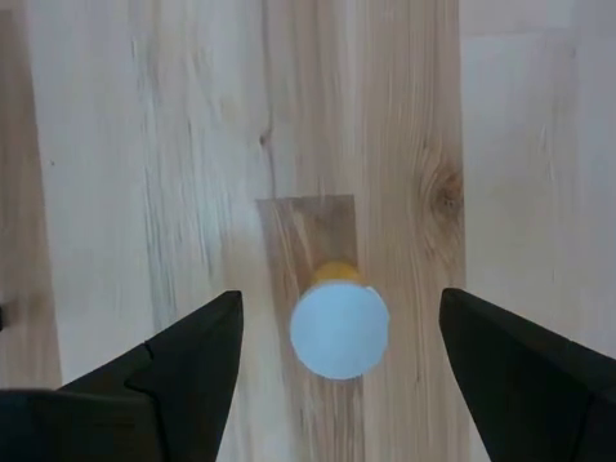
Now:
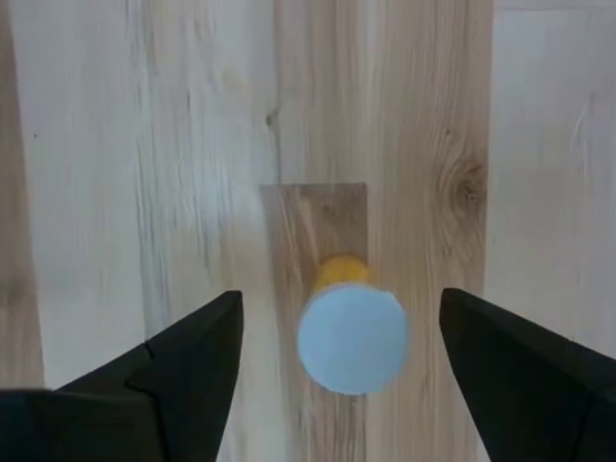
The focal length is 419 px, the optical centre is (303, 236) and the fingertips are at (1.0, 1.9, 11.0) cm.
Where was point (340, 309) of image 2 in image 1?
[328, 304]
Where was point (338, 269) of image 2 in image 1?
[330, 273]
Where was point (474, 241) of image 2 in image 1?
[455, 244]
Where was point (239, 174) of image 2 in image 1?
[237, 191]
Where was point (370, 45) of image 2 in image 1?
[351, 70]
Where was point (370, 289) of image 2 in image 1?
[354, 285]
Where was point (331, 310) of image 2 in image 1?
[320, 305]
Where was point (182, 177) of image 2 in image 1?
[185, 196]
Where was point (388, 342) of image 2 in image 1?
[371, 330]
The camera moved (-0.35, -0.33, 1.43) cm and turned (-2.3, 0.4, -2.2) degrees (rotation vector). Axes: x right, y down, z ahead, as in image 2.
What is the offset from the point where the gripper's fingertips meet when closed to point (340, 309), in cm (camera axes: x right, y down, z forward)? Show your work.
In image 1: (328, 304)
Lens distortion: small
Corrected for the turn = (328, 304) rotated by (2.3, -0.4, 2.2) degrees = (323, 288)
Shift in y = 288 - 309 = -21 px
Pixels from centre = 288 - 236 = 52 px
Depth = (focal length * move down - pixels from centre * move ahead) / shift = (419 * (-0.33) - 52 * 1.43) / (-21) = (-138.27 - 74.36) / (-21) = -212.63 / (-21) = 10.1 cm
Right of the camera = (x - centre x) * depth / focal length = (340 - 303) * 10.1 / 419 = 0.9 cm
Down from the camera = (y - centre y) * depth / focal length = (309 - 236) * 10.1 / 419 = 1.8 cm
Offset = (right, down, depth) - fingertips = (0.9, 1.8, 10.1) - (1.0, 1.9, 11.0) = (-0.1, -0.1, -0.9) cm
Between the fingers? yes
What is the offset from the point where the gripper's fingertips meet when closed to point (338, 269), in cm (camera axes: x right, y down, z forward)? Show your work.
In image 1: (330, 273)
Lens distortion: small
Corrected for the turn = (330, 273) rotated by (2.3, -0.4, 2.2) degrees = (326, 257)
Shift in x = 326 - 338 = -12 px
Pixels from centre = 326 - 303 = 23 px
Depth = (focal length * move right - pixels from centre * move ahead) / shift = (419 * (-0.35) - 23 * 1.43) / (-12) = (-146.65 - 32.89) / (-12) = -179.54 / (-12) = 15.0 cm
Right of the camera = (x - centre x) * depth / focal length = (338 - 303) * 15.0 / 419 = 1.3 cm
Down from the camera = (y - centre y) * depth / focal length = (269 - 236) * 15.0 / 419 = 1.2 cm
Offset = (right, down, depth) - fingertips = (1.3, 1.2, 15.0) - (1.0, 1.9, 11.0) = (0.3, -0.7, 4.0) cm
Between the fingers? no
